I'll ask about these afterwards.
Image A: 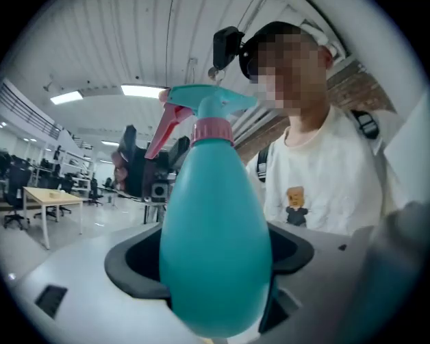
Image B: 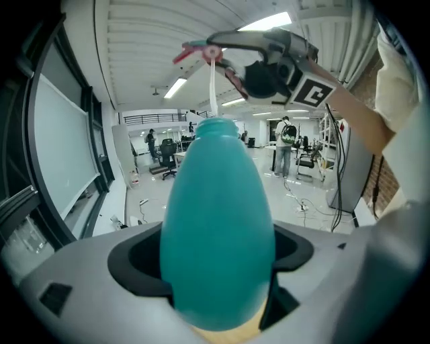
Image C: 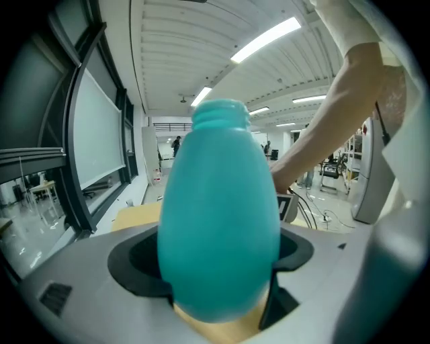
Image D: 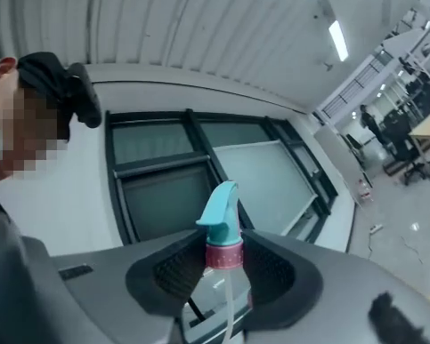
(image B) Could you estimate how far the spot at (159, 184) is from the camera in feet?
8.8 feet

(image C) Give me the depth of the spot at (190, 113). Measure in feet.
14.0 feet

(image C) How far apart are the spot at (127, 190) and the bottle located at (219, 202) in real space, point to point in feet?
7.7 feet

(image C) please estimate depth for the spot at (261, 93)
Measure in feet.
9.2 feet

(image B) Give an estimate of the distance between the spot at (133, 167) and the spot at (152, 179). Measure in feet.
2.5 feet

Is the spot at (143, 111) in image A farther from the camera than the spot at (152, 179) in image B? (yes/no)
No

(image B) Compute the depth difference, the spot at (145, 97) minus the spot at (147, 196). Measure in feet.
1.7 feet

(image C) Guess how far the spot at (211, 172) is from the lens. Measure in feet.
0.2 feet

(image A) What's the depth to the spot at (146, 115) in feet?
7.0 feet

